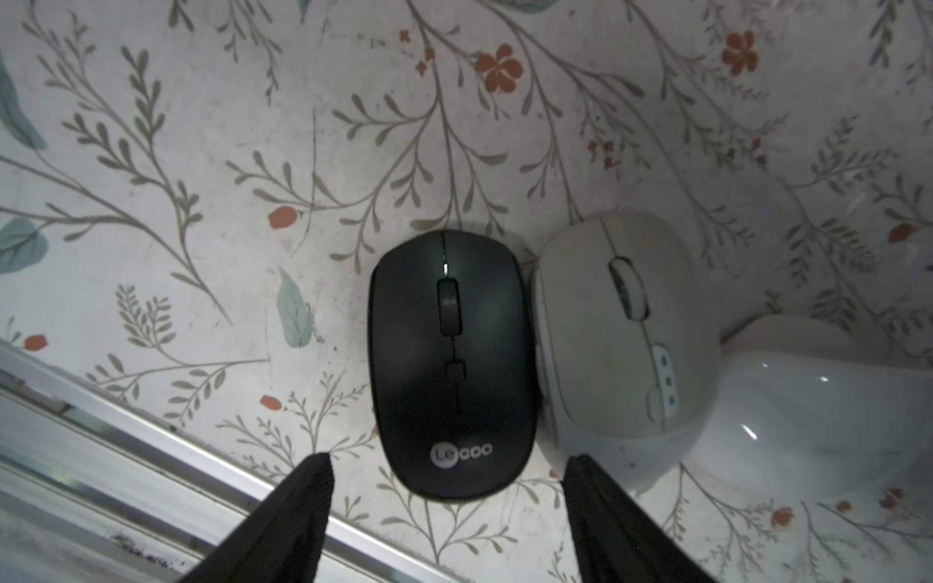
<question>What translation of the gripper, in its own frame, lands the fingertips on the black mouse at (452, 336)?</question>
<answer>0.1 centimeters to the left, then 2.5 centimeters up, then 2.9 centimeters forward</answer>
<question>What's the along-axis gap between the gripper tips and the glossy white oval mouse at (821, 421)?</question>
<answer>approx. 2.9 centimeters</answer>
<question>Relative to the gripper, how far over to the left or right is the glossy white oval mouse at (821, 421)?</question>
<answer>14.1 centimeters to the right</answer>
